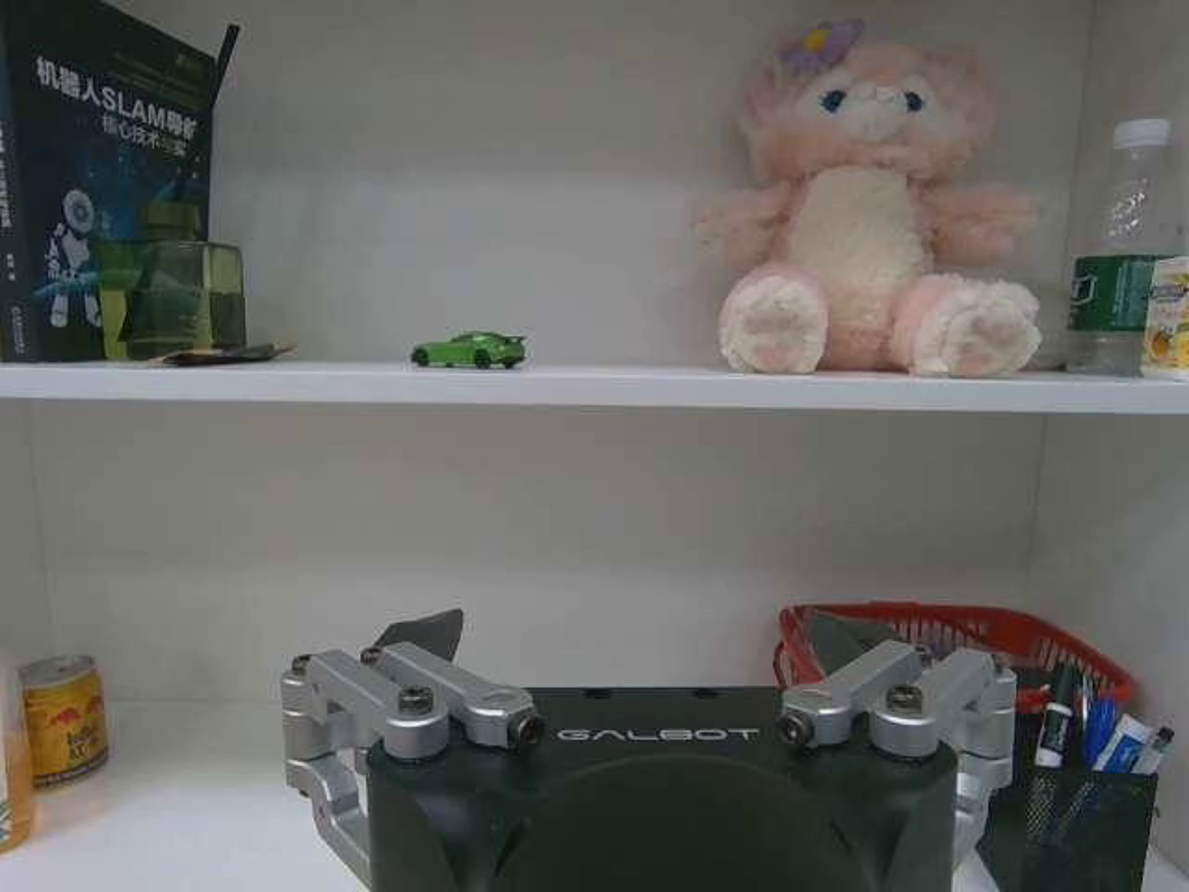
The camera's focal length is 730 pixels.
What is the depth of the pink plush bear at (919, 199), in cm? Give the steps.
Real size ≈ 21.6 cm
Opposite edges: (721, 199), (1028, 199)
Size in the image = 1028 - 721 = 307 px
Distance from the camera = focal length * real size / size in the image = 730 * 21.6 / 307 = 51.4 cm
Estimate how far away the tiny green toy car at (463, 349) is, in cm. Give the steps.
Real size ≈ 7.8 cm
Opposite edges: (415, 348), (524, 351)
Size in the image = sqrt((524 - 415)^2 + (351 - 348)^2) = 109 px
Distance from the camera = focal length * real size / size in the image = 730 * 7.8 / 109 = 52.2 cm
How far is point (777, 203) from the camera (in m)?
0.556
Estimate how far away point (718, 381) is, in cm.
43.5
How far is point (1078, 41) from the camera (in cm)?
62.2
